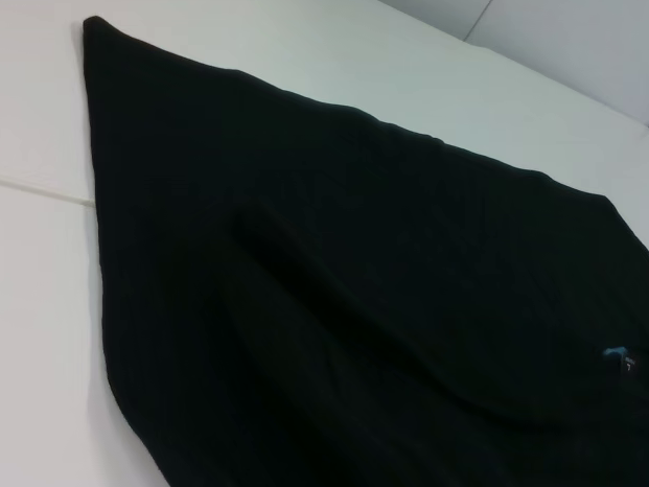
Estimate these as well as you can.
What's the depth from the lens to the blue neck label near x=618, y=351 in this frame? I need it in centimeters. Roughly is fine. about 42 centimeters
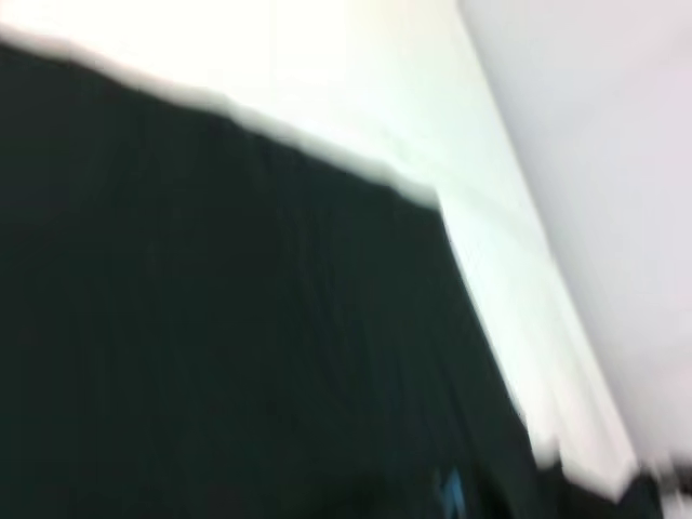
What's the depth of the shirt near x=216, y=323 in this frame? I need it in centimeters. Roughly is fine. about 31 centimeters
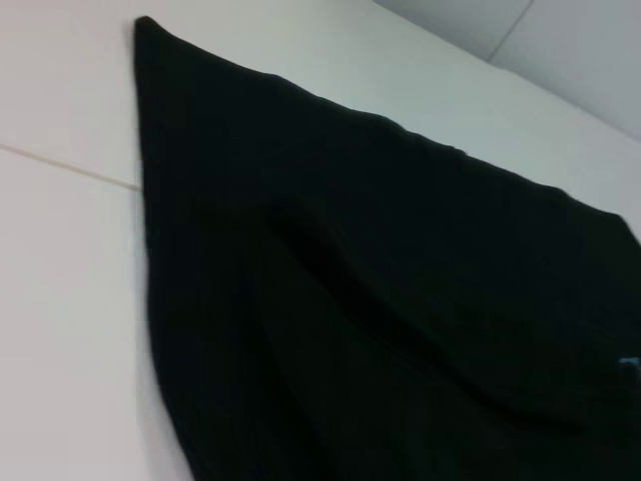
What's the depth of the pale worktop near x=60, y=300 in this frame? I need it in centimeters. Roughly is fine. about 23 centimeters
